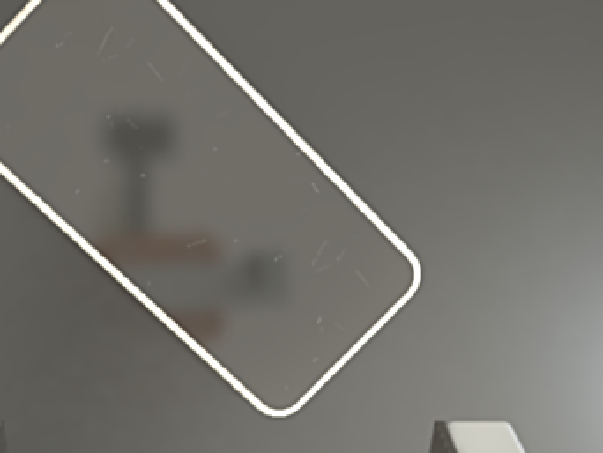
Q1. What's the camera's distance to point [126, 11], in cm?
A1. 22 cm

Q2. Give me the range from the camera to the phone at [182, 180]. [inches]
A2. 9 in

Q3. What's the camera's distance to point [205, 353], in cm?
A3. 24 cm

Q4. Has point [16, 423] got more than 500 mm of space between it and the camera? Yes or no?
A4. No

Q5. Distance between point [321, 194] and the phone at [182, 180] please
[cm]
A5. 4 cm

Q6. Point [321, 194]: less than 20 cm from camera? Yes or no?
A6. No

